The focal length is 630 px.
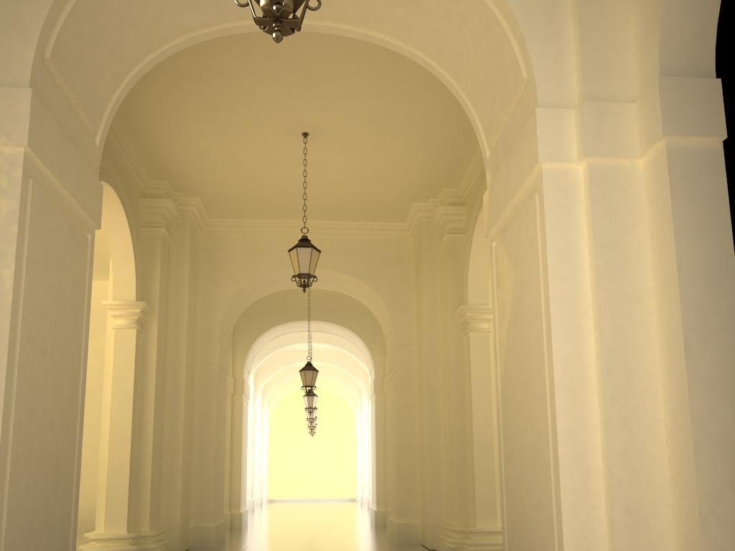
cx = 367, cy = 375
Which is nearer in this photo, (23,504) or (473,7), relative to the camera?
(23,504)

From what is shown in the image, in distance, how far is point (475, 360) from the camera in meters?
10.9

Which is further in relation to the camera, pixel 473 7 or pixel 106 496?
pixel 106 496

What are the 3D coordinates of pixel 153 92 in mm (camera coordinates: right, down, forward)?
(-2943, -3899, 8662)

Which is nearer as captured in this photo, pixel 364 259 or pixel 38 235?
pixel 38 235

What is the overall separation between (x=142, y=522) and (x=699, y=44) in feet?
31.9

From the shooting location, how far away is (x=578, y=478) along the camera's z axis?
4.21 m

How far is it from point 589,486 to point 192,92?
7533 mm

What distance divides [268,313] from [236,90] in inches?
361

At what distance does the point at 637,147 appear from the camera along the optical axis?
14.7ft

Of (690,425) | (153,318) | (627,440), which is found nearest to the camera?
(690,425)

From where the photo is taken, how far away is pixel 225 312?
1287 cm

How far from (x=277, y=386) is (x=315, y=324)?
12617mm

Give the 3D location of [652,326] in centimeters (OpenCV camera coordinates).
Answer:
(196, -34, 432)

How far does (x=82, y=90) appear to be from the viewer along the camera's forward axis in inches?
203

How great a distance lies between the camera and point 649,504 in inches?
162

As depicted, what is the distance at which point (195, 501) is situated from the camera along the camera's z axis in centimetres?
1218

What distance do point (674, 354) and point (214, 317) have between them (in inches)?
398

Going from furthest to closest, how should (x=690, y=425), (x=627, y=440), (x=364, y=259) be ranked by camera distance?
(x=364, y=259) → (x=627, y=440) → (x=690, y=425)

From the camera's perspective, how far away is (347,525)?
1726 cm

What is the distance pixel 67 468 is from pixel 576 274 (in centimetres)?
417

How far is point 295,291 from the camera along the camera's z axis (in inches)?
692

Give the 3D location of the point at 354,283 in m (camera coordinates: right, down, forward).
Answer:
(-0.27, -1.98, 13.51)
